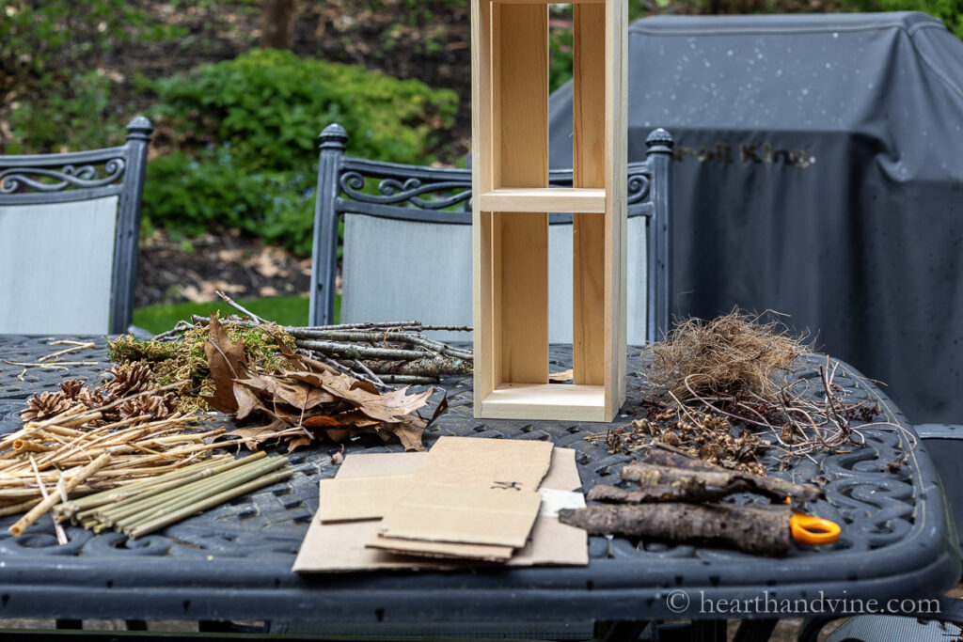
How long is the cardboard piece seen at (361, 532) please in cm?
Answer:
25
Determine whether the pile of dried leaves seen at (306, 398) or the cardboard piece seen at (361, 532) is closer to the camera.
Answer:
cardboard piece
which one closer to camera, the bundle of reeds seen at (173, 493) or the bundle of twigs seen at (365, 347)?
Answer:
bundle of reeds
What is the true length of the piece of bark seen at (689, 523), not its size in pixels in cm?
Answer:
21
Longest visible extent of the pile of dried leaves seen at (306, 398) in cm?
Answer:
25
